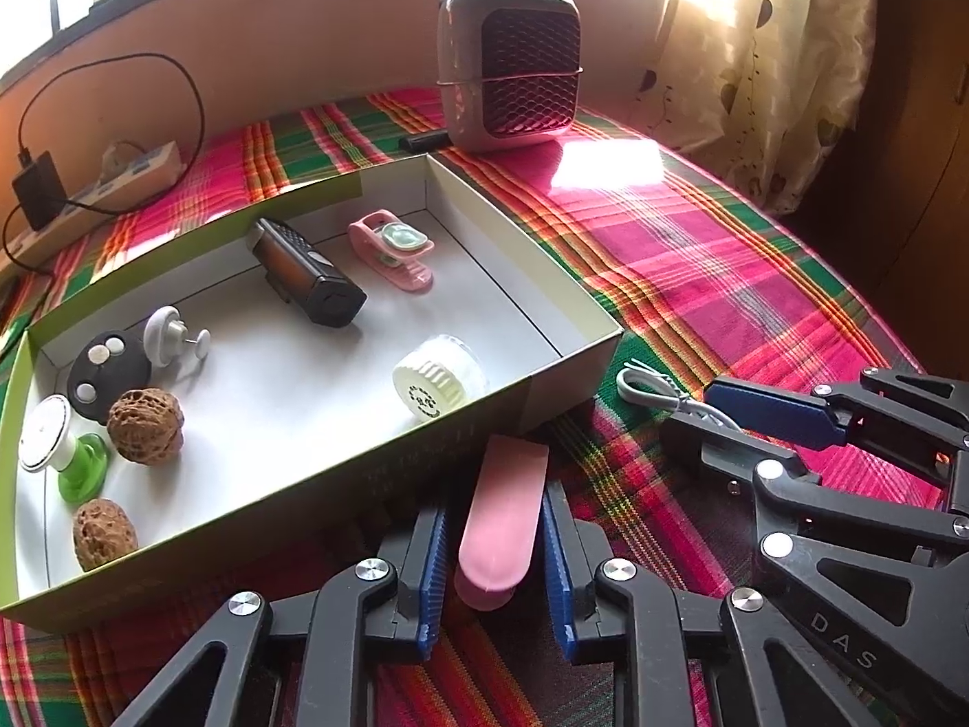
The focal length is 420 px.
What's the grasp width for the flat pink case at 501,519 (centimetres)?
1.8 centimetres
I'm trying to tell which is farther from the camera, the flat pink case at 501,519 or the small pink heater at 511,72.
the small pink heater
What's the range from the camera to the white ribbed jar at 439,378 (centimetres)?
12.1 centimetres
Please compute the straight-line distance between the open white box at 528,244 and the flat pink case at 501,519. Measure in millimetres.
101 millimetres
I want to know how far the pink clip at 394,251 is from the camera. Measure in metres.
0.168 metres
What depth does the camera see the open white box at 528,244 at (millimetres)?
154 millimetres
